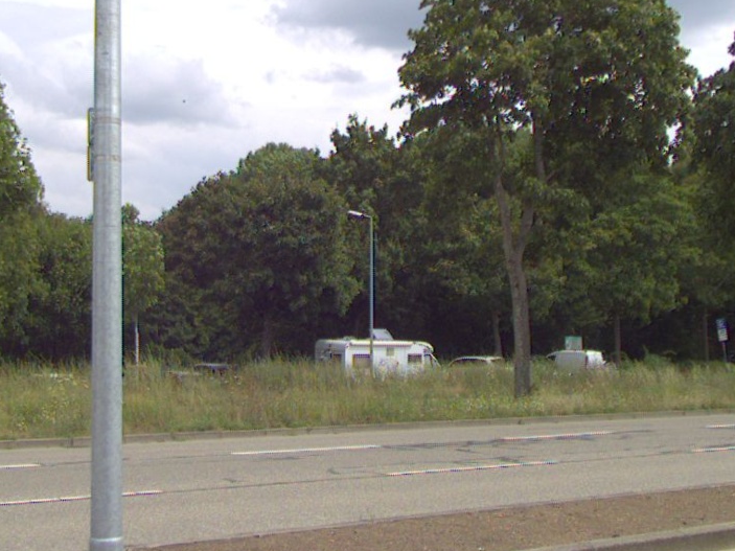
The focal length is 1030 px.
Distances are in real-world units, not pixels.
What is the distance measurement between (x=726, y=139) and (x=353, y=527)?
94.7 feet

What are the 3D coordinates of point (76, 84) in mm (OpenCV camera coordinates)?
(-1582, -1002, 5477)

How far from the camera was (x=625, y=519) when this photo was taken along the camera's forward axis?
7856mm

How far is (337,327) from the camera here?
4615 centimetres

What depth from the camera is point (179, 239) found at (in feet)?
143

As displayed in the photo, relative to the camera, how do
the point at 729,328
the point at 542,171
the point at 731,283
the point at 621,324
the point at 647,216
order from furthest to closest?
the point at 729,328
the point at 621,324
the point at 731,283
the point at 647,216
the point at 542,171

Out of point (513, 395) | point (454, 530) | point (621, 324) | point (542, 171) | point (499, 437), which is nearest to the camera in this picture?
point (454, 530)

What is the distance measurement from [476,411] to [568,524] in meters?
15.9

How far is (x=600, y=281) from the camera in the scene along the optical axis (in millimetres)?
59631

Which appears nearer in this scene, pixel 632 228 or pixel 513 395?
pixel 513 395

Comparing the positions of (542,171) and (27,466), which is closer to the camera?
(27,466)

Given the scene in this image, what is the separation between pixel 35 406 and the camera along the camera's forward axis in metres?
18.5

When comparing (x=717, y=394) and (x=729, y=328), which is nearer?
(x=717, y=394)

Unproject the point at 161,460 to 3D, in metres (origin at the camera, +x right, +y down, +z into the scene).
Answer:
(-2.70, 2.33, 13.19)

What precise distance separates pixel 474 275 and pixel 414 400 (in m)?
29.9

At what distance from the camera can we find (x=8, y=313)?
138ft

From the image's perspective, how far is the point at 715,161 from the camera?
33752 millimetres

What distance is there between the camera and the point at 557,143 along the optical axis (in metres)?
29.4

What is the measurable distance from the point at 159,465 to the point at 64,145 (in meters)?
7.18

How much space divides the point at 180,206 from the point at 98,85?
40371 millimetres

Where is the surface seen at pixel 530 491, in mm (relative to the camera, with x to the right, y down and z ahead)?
(1537, 2011, 10203)

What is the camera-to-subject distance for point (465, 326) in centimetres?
6060

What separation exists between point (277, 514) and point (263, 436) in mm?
8933
